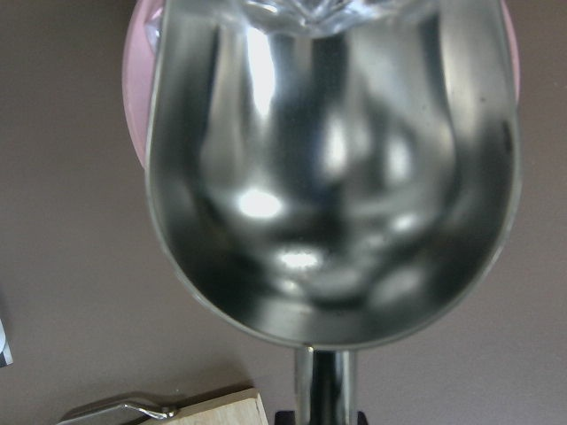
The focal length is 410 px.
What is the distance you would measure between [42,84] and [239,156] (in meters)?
0.23

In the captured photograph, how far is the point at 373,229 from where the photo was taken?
13.6 centimetres

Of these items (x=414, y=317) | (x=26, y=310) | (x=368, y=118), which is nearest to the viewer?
(x=414, y=317)

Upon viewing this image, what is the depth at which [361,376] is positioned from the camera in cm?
30.6

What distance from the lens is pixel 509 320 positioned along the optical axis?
305 millimetres

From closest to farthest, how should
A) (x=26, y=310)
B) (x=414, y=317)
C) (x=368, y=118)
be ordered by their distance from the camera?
(x=414, y=317) → (x=368, y=118) → (x=26, y=310)

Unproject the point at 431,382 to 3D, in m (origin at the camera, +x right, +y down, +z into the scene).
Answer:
(0.110, 0.128, 0.306)

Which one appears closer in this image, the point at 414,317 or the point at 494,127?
the point at 414,317

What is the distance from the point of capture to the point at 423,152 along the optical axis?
143mm

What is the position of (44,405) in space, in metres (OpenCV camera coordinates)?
(-0.179, 0.146, 0.304)

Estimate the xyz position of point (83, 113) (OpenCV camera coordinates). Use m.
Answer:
(-0.144, -0.070, 0.294)

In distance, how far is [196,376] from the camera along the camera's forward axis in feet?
1.00

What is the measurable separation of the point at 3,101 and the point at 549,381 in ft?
1.49

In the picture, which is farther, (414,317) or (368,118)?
(368,118)

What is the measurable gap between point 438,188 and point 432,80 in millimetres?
41

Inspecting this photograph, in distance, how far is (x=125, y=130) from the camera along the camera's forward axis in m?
0.29

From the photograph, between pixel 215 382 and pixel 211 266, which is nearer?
pixel 211 266

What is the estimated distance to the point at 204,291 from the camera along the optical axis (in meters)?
0.13

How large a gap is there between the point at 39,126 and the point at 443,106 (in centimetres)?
27.7

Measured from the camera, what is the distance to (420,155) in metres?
0.14

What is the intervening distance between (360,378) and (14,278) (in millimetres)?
266

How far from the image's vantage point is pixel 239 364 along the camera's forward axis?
0.30 meters

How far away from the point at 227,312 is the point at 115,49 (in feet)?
0.81
